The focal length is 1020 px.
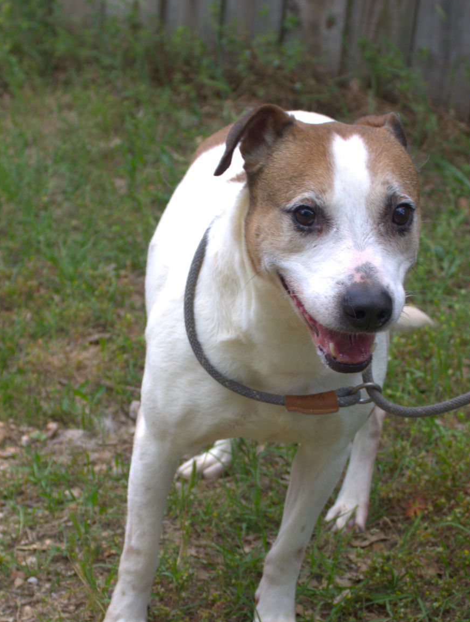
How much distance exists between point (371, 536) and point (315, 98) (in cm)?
277

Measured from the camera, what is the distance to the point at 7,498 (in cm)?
341

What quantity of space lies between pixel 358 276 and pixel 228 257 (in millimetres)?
457

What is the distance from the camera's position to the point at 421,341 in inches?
157

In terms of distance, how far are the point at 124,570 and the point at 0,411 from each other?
1.12 meters

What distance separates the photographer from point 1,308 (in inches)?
172

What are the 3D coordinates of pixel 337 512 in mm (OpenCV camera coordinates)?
(341, 673, 3375)

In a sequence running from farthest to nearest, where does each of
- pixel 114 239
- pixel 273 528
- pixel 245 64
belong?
pixel 245 64 > pixel 114 239 > pixel 273 528

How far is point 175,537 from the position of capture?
329cm

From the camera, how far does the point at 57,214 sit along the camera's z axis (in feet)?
16.1

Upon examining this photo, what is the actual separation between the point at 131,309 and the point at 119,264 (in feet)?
1.10

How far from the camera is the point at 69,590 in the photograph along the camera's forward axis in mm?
3082

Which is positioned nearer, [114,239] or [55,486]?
[55,486]

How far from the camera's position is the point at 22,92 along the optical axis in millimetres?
5811

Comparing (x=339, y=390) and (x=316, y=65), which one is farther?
(x=316, y=65)

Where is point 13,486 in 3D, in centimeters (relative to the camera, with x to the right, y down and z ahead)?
(-75, 59, 342)

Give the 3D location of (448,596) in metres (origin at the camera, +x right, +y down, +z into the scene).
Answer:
(0.65, 0.86, 3.05)

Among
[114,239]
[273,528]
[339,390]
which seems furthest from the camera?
[114,239]

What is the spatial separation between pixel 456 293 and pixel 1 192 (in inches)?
86.3

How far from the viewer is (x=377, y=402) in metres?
2.53

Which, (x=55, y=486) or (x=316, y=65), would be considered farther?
(x=316, y=65)

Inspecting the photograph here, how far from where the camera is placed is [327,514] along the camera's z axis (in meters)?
3.41

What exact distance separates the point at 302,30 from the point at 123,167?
134 centimetres
